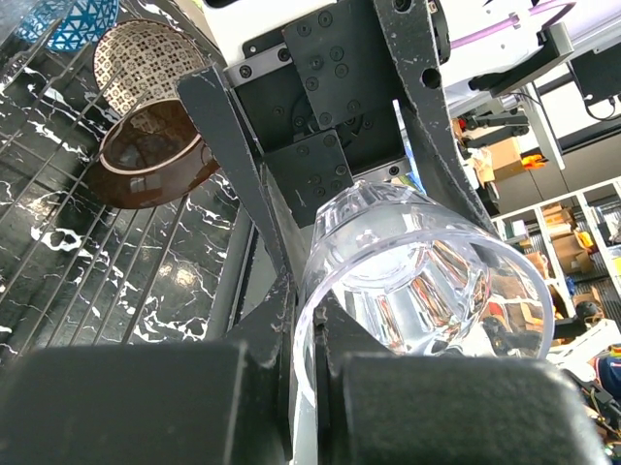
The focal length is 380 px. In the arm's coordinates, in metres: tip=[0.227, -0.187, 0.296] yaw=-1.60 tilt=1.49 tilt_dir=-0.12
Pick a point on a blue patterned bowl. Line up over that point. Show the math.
Blue patterned bowl: at (89, 18)
Where the gripper would land: (307, 285)
Error right in the picture: about -0.106 m
Error up in the picture: about 0.317 m
Picture right, in the arm's axes = (cos(yaw), sin(yaw)) = (cos(-1.60), sin(-1.60)) = (-0.029, -1.000)
Picture up, in the arm's axes = (-sin(yaw), cos(yaw)) = (1.000, -0.029)
Move = error right * picture right + error up * picture up = -0.106 * (-0.029, -1.000) + 0.317 * (1.000, -0.029) = (0.320, 0.097) m
Goal = tip + move = (0.227, -0.187) + (0.320, 0.097) = (0.547, -0.090) m
Distance to move = sqrt(0.320^2 + 0.097^2) = 0.334 m
Lined up to begin with (within 0.02 m)? 0.334 >= 0.02, so no
